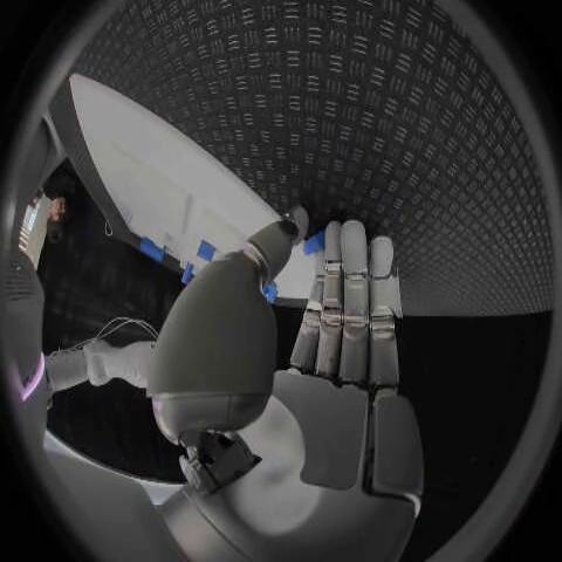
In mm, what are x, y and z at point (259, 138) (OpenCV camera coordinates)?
(-14, -67, 78)

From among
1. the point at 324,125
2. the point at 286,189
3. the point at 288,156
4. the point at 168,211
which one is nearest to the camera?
the point at 324,125

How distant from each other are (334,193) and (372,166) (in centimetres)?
3.0

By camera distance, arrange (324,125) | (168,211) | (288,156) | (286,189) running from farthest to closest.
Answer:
(168,211) → (286,189) → (288,156) → (324,125)

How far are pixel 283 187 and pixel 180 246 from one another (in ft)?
0.83

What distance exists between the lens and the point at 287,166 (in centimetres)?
9.0

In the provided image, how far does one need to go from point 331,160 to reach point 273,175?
0.132ft

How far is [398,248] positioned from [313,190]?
84 millimetres

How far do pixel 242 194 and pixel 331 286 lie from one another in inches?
3.48

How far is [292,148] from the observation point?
0.257 feet

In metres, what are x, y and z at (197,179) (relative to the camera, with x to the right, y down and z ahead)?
(-0.072, -0.069, 0.111)

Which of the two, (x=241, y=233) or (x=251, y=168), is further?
(x=241, y=233)

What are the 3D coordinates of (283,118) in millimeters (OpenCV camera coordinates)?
(0, -67, 65)

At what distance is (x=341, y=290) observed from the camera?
9.9cm

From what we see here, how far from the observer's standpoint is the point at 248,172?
0.10m

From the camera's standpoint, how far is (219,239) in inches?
6.87

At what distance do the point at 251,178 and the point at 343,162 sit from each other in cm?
6.5

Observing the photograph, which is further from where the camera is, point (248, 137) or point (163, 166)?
point (163, 166)

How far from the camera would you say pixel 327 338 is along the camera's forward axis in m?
0.09

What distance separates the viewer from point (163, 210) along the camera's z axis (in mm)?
156

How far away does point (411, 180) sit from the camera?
0.07 m

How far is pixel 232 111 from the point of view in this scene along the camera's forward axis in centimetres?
6.6
